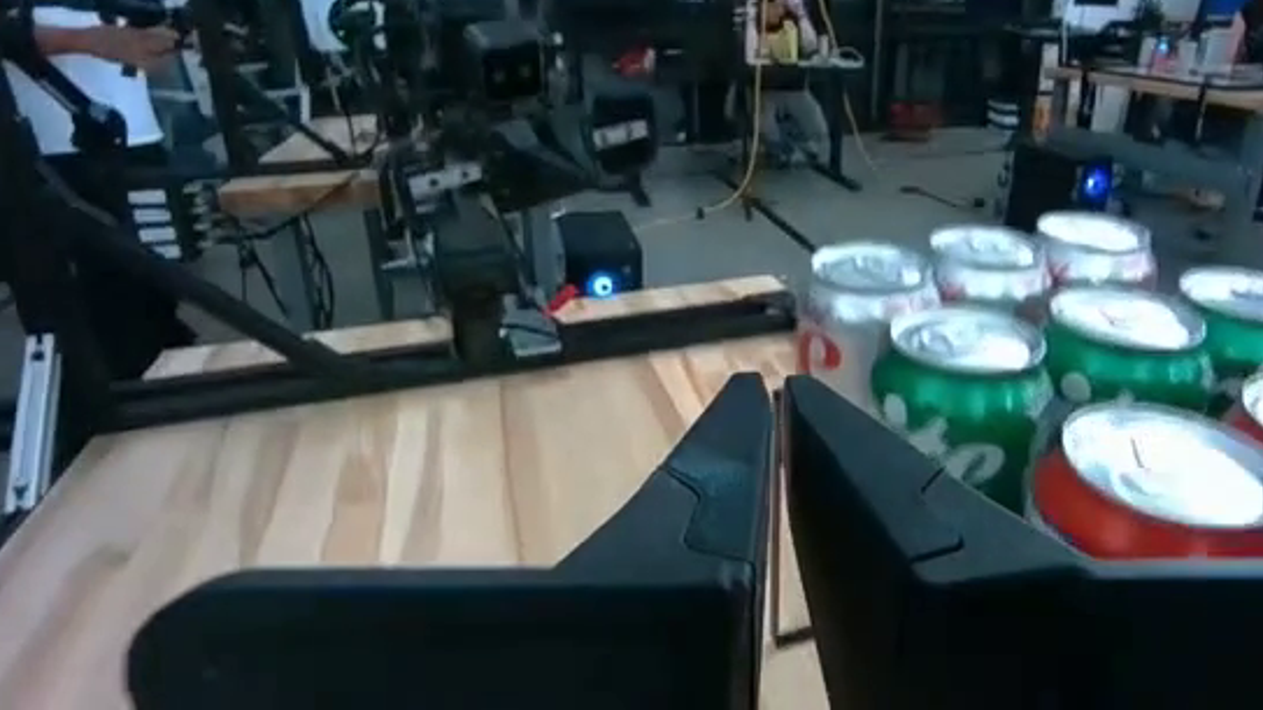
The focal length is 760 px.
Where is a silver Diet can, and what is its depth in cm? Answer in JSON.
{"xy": [989, 257], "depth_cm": 33.9}
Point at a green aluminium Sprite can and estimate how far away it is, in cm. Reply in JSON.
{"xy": [964, 392], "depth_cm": 25.6}
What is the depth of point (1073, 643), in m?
0.04
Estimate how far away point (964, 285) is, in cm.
32.7
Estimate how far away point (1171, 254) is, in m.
3.10
